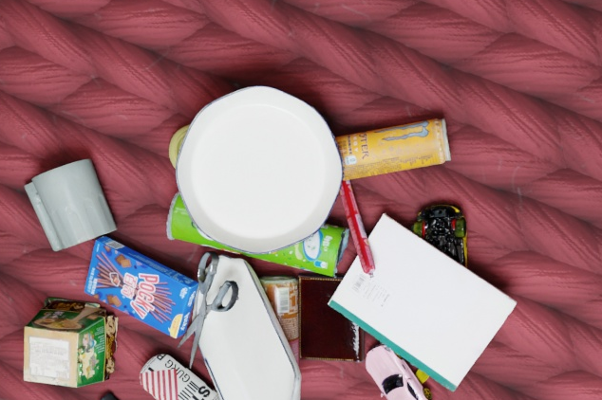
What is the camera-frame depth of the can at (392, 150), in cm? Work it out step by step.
Edge pixels: (341, 159), (448, 139)
Physical size across the view: about 14.1 cm
Size in the image = sqrt((448 - 341)^2 + (159 - 139)^2) = 109 px
Focal length: about 870 px
Distance = focal length * physical size / size in the image = 870 * 14.1 / 109 = 112.5 cm
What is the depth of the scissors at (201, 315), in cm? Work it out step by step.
Edge pixels: (220, 256), (190, 368)
Physical size across the view: about 16.0 cm
Size in the image = sqrt((220 - 190)^2 + (368 - 256)^2) = 116 px
Distance = focal length * physical size / size in the image = 870 * 16.0 / 116 = 120.0 cm
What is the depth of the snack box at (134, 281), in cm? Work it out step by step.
Edge pixels: (90, 261), (191, 313)
Physical size across the view: about 15.8 cm
Size in the image = sqrt((191 - 90)^2 + (313 - 261)^2) = 114 px
Distance = focal length * physical size / size in the image = 870 * 15.8 / 114 = 120.6 cm
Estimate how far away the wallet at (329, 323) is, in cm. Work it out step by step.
Edge pixels: (331, 277), (331, 360)
Physical size across the view: about 11.4 cm
Size in the image = 360 - 277 = 83 px
Distance = focal length * physical size / size in the image = 870 * 11.4 / 83 = 119.5 cm
